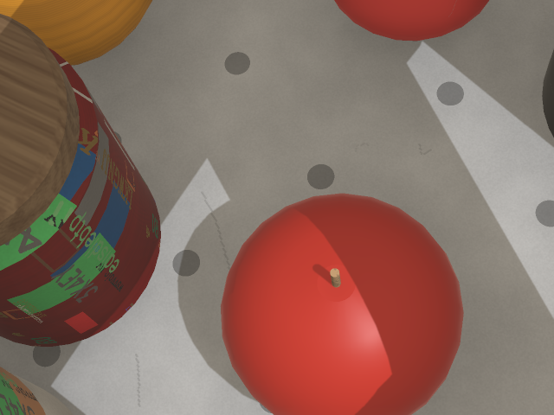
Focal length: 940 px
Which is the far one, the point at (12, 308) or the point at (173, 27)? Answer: the point at (173, 27)
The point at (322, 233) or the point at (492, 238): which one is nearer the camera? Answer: the point at (322, 233)
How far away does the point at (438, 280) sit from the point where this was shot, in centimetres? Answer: 27.2 cm
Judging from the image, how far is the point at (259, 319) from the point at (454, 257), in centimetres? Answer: 9.5 cm
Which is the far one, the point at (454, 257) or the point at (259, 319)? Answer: the point at (454, 257)
